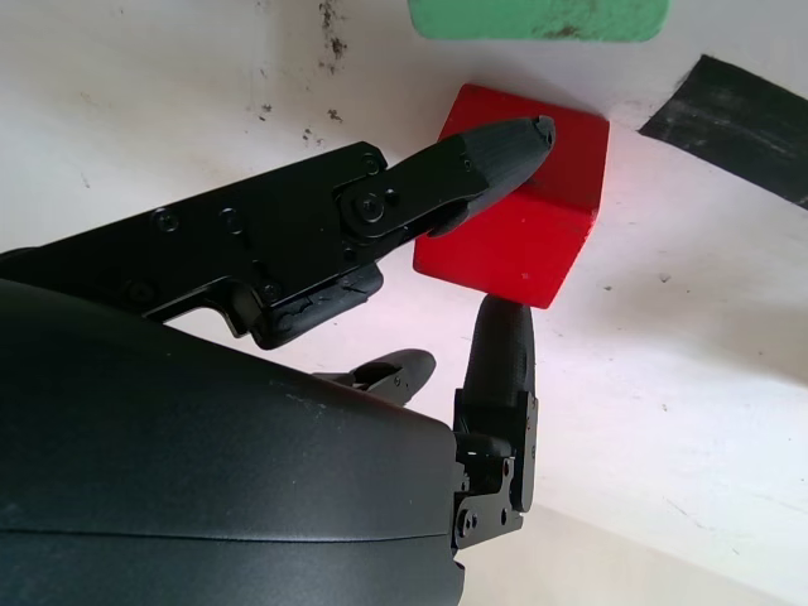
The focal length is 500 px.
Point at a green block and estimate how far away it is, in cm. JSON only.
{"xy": [445, 19], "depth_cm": 9.7}
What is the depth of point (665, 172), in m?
0.170
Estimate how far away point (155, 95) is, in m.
0.213
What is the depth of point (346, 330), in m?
0.367
